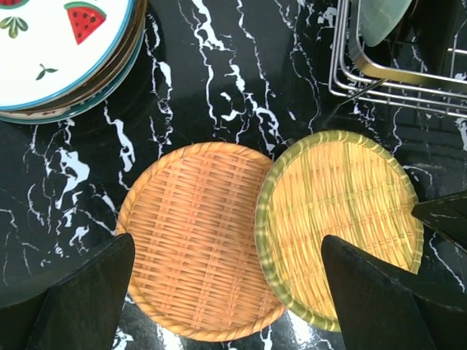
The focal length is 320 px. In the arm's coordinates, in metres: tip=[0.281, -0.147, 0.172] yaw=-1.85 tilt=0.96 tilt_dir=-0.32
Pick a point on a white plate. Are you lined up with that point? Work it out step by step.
White plate: pixel (36, 49)
Spot straight below the gripper: (221, 235)
Offset right in the picture: about -0.155 m
Offset up in the picture: about 0.150 m
Picture right, in the arm's axes = (cos(yaw), sin(yaw)) = (cos(-1.85), sin(-1.85)) = (-0.276, -0.961)
Picture up, in the arm's axes = (-sin(yaw), cos(yaw)) = (0.961, -0.276)
Move = offset right * picture right + offset up * picture up = -0.155 * (-0.276, -0.961) + 0.150 * (0.961, -0.276) = (0.187, 0.108) m
Goal = tip + move = (0.281, -0.147) + (0.187, 0.108) = (0.468, -0.039) m
Distance to move = sqrt(0.187^2 + 0.108^2) = 0.216 m
Lined up (within 0.02 m)? 0.216 >= 0.02, so no
